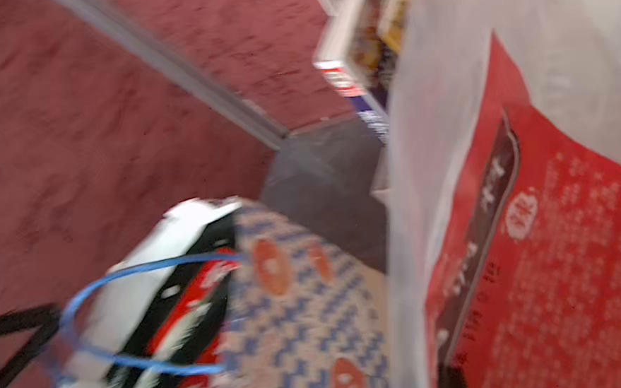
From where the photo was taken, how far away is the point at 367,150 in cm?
79.4

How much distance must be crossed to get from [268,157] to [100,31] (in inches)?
14.82

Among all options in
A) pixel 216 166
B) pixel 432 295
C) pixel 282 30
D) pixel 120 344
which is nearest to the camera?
pixel 432 295

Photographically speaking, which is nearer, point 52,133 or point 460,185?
point 460,185

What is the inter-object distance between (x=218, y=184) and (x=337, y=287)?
0.619m

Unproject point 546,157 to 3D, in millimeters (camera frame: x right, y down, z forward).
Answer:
(55, -7, 102)

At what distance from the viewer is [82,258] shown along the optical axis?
34.81 inches

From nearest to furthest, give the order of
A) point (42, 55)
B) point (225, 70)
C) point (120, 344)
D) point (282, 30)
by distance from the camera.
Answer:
point (120, 344) < point (282, 30) < point (42, 55) < point (225, 70)

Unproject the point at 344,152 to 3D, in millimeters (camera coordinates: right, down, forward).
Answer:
(65, -70, 843)

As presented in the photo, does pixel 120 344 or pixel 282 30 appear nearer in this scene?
pixel 120 344

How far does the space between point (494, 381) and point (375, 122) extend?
43.0 centimetres

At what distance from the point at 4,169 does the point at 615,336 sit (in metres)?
0.885

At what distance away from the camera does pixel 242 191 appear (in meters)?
1.054

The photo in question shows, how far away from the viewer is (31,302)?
2.768ft

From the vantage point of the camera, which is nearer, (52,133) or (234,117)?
(52,133)

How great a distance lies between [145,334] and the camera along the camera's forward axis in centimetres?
48.1

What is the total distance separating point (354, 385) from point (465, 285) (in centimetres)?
31.7

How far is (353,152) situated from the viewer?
2.688 feet

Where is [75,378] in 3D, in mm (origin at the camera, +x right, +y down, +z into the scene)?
(-190, 142, 495)

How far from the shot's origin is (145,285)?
50.5 centimetres

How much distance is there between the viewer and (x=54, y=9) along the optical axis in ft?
2.870

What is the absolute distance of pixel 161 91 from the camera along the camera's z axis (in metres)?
0.968
